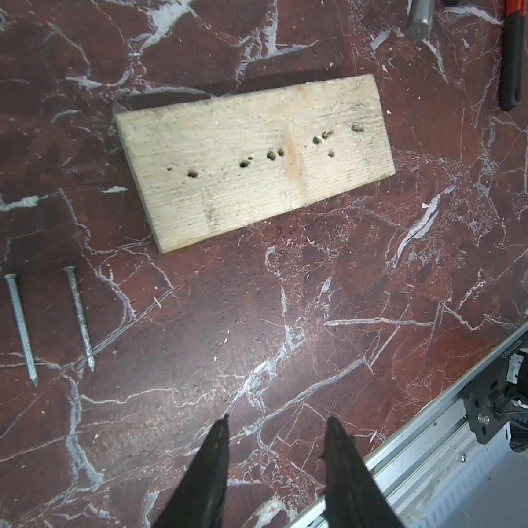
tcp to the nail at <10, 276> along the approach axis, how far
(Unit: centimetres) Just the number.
9.3
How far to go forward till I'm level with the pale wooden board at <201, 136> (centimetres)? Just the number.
14.1
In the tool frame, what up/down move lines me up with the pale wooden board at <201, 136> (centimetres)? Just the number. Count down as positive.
-7.0
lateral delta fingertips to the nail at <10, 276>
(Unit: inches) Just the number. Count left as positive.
6.3
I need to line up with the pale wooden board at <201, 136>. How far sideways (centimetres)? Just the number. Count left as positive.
4.7
